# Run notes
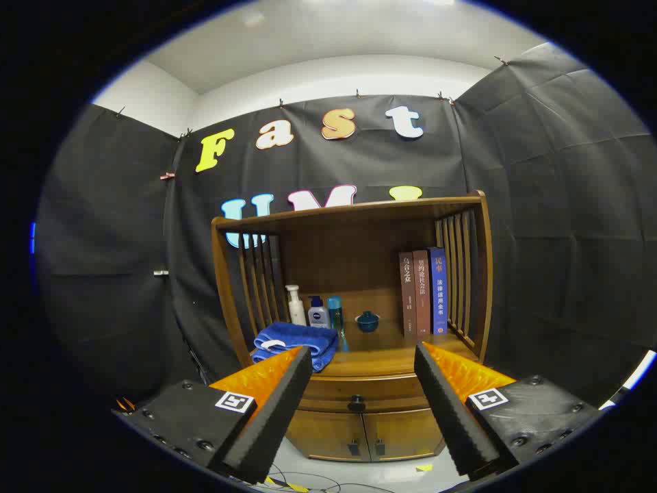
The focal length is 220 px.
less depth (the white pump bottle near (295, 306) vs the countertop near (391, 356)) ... The countertop
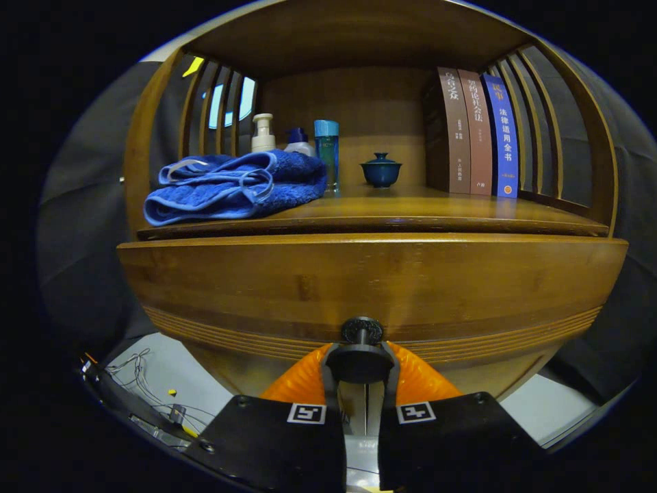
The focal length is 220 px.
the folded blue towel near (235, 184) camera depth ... 16.8 centimeters
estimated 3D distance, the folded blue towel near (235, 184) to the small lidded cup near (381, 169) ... 24.1 centimeters
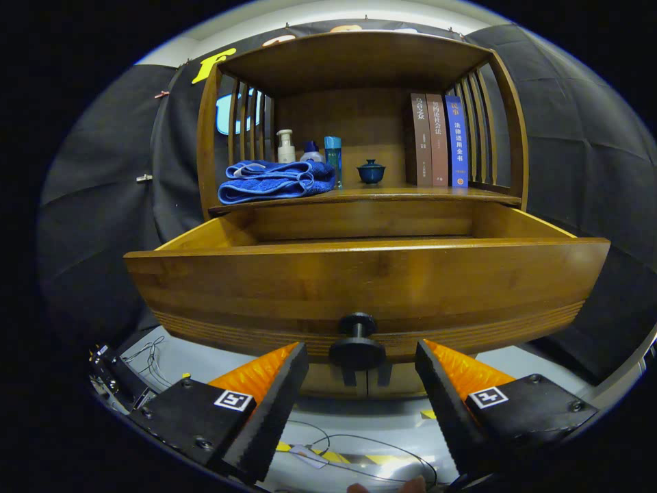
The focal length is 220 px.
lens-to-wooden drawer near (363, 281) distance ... 13.7 centimeters
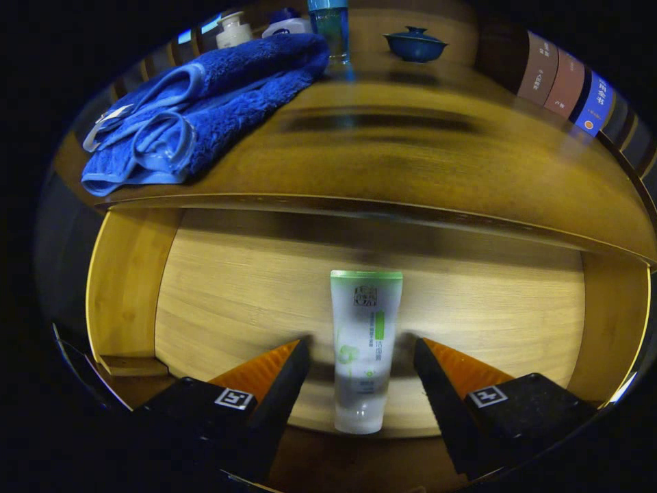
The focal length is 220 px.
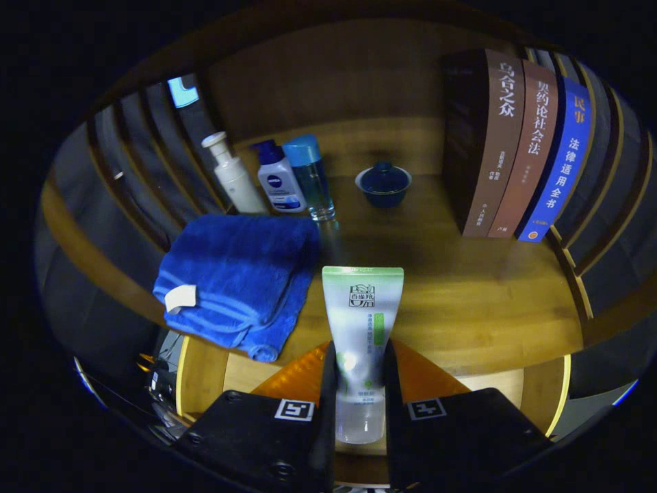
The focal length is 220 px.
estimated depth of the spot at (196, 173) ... 29.5 centimeters
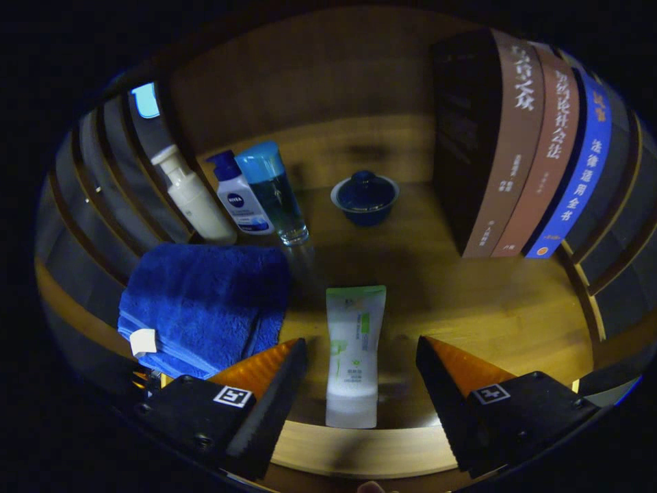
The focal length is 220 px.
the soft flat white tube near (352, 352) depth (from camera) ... 15.4 centimeters
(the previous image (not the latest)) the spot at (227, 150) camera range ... 25.0 centimeters
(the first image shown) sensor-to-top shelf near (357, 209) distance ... 37.8 centimeters
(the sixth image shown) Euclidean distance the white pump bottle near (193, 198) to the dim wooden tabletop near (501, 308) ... 34.6 centimeters
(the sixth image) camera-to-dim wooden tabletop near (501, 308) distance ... 15.0 centimeters
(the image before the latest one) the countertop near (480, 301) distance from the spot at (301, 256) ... 19.3 centimeters
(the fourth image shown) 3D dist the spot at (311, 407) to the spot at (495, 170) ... 21.1 centimeters
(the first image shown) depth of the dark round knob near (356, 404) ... 34.3 centimeters
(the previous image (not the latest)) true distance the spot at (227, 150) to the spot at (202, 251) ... 15.1 centimeters
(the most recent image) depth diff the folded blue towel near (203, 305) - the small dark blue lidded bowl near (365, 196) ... -7.5 centimeters
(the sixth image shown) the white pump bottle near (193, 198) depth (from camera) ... 22.2 centimeters
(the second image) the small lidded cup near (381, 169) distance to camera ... 32.9 centimeters
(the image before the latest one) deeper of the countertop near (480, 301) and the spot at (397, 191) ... The spot at (397, 191)
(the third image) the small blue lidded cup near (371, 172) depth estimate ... 48.6 centimeters
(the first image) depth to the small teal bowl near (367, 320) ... 59.5 centimeters
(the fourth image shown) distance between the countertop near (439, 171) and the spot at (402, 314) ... 12.5 centimeters
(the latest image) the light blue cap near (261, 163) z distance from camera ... 17.1 centimeters
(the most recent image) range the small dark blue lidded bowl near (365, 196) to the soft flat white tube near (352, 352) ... 17.3 centimeters
